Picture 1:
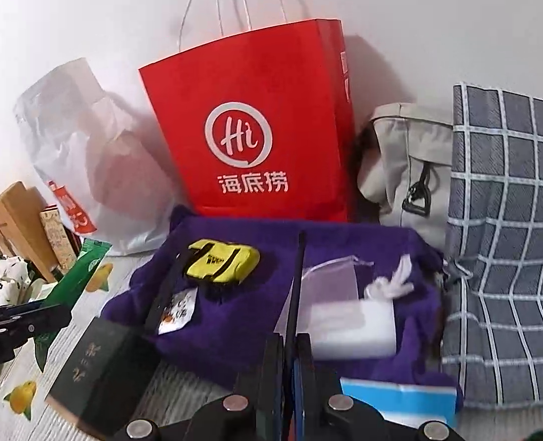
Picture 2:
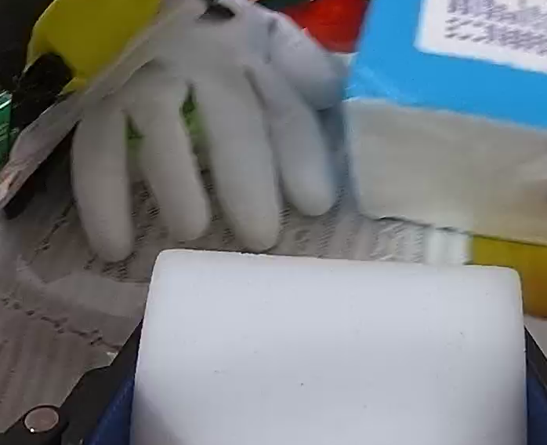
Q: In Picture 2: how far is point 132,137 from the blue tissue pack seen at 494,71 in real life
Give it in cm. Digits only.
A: 12.4
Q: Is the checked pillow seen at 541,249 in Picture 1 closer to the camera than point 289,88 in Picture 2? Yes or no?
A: no
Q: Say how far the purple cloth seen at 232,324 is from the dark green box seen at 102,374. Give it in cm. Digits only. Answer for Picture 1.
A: 15.3
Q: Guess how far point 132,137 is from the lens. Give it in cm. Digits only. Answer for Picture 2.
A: 17.0
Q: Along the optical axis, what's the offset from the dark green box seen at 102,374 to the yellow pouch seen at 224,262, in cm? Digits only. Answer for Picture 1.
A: 14.7
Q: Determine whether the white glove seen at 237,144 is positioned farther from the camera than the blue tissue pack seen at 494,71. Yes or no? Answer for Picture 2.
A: yes
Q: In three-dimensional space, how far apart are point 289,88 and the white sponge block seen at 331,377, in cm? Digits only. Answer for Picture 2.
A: 11.9
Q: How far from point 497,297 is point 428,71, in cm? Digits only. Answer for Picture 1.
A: 29.8
